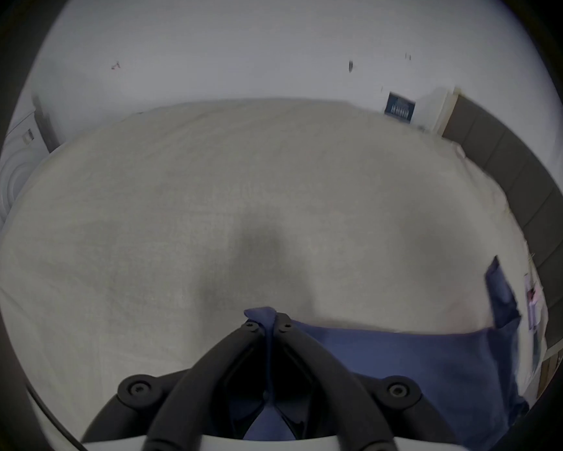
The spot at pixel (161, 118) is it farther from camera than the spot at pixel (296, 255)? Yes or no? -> yes
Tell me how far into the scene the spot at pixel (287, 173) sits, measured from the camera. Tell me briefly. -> It's about 24.4 centimeters away.
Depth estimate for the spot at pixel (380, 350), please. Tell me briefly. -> I'd say 12.0 centimeters.
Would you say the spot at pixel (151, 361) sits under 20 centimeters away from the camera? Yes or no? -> yes
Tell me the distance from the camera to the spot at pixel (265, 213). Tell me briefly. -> Its depth is about 19.5 centimeters.
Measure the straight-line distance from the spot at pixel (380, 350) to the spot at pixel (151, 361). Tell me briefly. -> It's about 19.1 centimeters.
